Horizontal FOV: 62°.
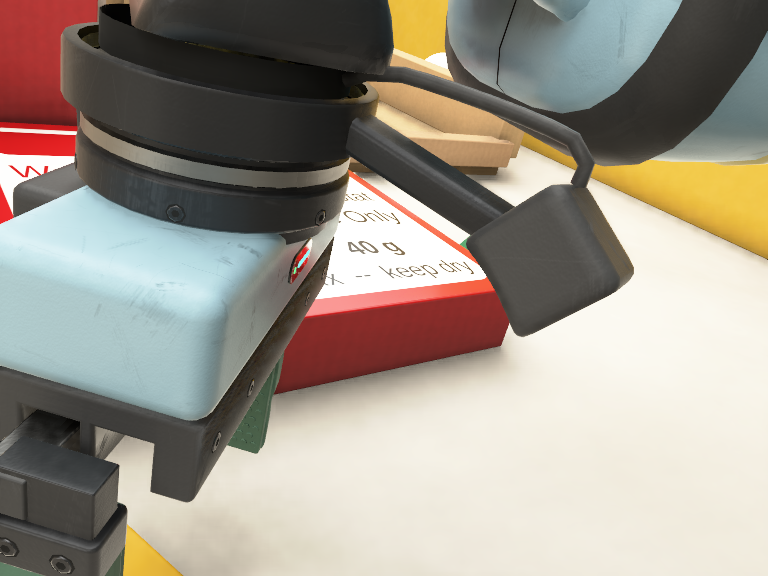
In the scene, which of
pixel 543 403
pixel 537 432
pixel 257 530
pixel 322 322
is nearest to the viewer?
pixel 257 530

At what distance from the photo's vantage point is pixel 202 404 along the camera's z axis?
0.118m

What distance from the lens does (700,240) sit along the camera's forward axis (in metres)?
0.851

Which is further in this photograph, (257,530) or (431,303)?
(431,303)

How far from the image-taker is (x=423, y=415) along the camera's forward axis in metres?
0.367

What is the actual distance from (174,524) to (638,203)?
87.0cm

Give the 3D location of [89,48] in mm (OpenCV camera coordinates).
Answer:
(-56, -46, 121)

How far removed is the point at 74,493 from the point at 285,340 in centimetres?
7.6

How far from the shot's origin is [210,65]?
0.394 feet

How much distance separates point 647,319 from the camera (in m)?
0.569

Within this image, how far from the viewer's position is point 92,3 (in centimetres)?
49.5

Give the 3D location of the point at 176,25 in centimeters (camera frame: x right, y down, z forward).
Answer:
(-3.7, -4.6, 11.2)

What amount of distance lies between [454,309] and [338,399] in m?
0.098

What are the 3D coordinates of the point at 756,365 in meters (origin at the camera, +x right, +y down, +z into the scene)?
(0.313, 0.065, 0.535)

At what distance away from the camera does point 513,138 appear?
0.889 m

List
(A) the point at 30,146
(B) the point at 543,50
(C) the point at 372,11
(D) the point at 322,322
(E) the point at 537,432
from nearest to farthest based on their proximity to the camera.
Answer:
(C) the point at 372,11
(B) the point at 543,50
(D) the point at 322,322
(E) the point at 537,432
(A) the point at 30,146

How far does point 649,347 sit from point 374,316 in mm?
271

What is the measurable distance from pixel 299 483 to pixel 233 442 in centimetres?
4.9

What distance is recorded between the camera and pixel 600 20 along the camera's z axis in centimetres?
13.4

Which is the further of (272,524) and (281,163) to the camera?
(272,524)

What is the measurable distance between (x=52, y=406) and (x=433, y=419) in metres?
0.265

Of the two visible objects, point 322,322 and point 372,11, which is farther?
point 322,322

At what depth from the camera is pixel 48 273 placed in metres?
0.111
